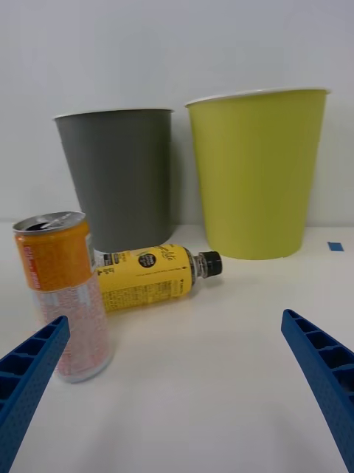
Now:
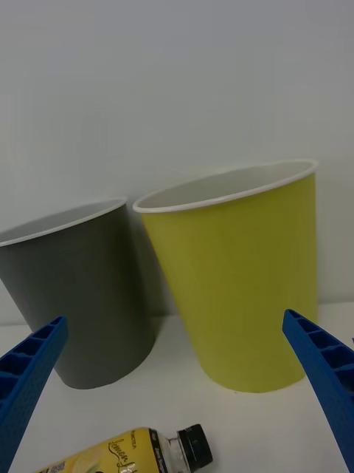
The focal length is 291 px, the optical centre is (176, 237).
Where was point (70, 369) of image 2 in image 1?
[106, 234]
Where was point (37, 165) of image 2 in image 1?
[96, 75]
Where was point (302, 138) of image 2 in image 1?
[319, 81]
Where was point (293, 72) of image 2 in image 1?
[323, 22]
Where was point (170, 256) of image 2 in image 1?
[209, 140]
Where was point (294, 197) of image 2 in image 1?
[309, 102]
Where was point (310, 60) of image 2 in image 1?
[339, 14]
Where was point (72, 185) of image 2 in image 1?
[123, 96]
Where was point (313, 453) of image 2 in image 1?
[289, 282]
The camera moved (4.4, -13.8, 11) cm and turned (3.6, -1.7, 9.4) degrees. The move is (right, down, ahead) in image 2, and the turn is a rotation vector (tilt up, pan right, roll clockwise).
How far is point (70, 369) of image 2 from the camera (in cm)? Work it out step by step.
Match in image 1: (106, 234)
Lens distortion: small
Corrected for the turn = (106, 234) rotated by (-3.6, 1.7, -9.4) degrees = (117, 263)
Parallax in y = 263 - 369 = -106 px
Pixels from centre = 263 - 237 = 26 px
Depth = (focal length * move down - pixels from centre * move ahead) / parallax = (291 * (-13.8) - 26 * 11) / (-106) = (-4015.8 - 286) / (-106) = -4301.8 / (-106) = 40.6 cm
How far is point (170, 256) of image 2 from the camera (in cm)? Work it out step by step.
Match in image 1: (209, 140)
Lens distortion: small
Corrected for the turn = (209, 140) rotated by (-3.6, 1.7, -9.4) degrees = (202, 155)
Parallax in y = 155 - 256 = -101 px
Pixels from centre = 155 - 237 = -82 px
Depth = (focal length * move down - pixels from centre * move ahead) / parallax = (291 * (-13.8) - (-82) * 11) / (-101) = (-4015.8 - (-902)) / (-101) = -3113.8 / (-101) = 30.8 cm
